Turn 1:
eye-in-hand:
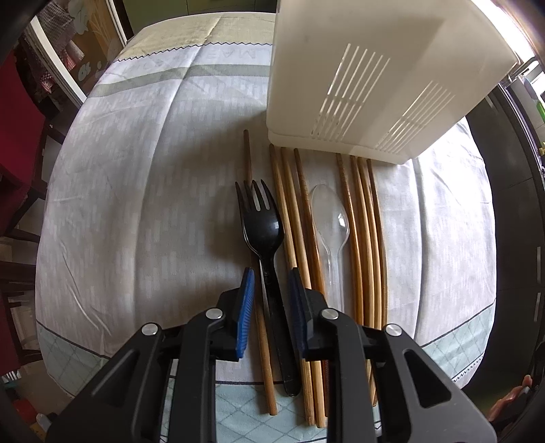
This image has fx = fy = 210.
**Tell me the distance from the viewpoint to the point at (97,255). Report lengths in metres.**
Approximately 0.127 m

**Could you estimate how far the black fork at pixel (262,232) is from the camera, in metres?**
Approximately 0.132 m

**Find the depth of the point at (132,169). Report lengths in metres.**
Approximately 0.144 m

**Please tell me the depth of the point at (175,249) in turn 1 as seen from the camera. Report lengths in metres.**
Approximately 0.137 m

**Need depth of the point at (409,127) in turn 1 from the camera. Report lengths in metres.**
Approximately 0.111 m

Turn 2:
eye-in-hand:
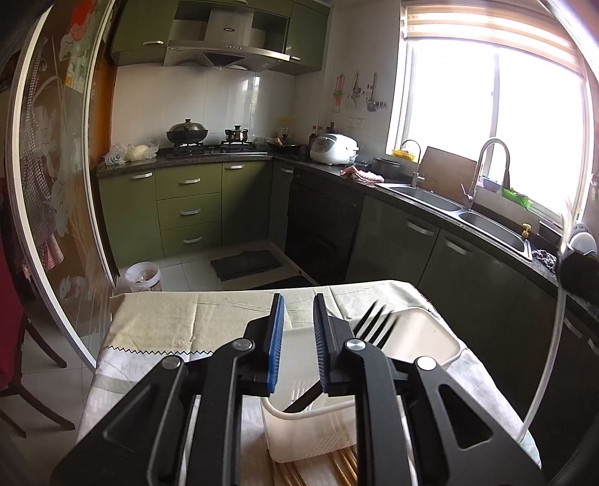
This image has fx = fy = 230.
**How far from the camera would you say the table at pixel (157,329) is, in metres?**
Approximately 0.291 m

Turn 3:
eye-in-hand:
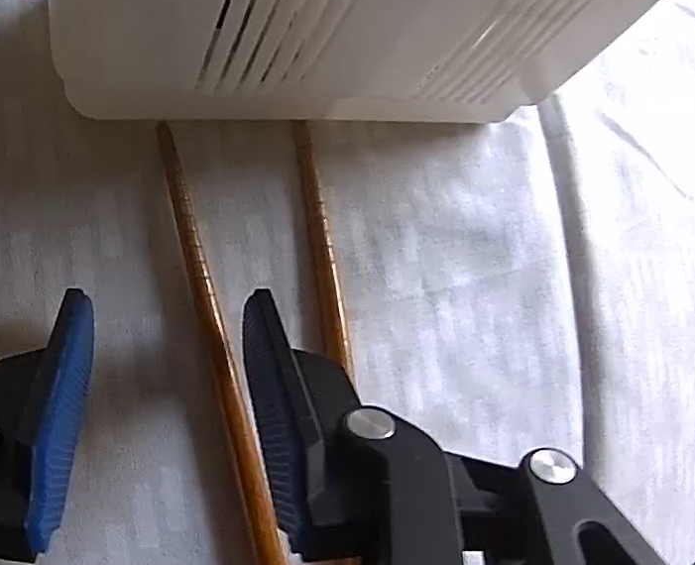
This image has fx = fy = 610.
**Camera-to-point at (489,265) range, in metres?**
Approximately 0.174 m

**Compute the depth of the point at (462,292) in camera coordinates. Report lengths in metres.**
Approximately 0.169 m

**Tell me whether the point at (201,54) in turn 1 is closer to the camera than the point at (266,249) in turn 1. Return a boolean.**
False

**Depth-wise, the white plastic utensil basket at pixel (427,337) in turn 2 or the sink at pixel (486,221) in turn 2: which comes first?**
The white plastic utensil basket

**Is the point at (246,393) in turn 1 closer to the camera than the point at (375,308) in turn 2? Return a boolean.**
True

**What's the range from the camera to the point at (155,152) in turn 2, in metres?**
Approximately 1.357 m

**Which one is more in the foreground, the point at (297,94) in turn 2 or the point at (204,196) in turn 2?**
The point at (204,196) in turn 2

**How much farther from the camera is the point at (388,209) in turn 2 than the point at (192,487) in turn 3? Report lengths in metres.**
0.808 m

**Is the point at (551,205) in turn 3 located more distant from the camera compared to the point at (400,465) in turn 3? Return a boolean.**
True

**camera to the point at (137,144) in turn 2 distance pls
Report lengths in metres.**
Approximately 1.421 m

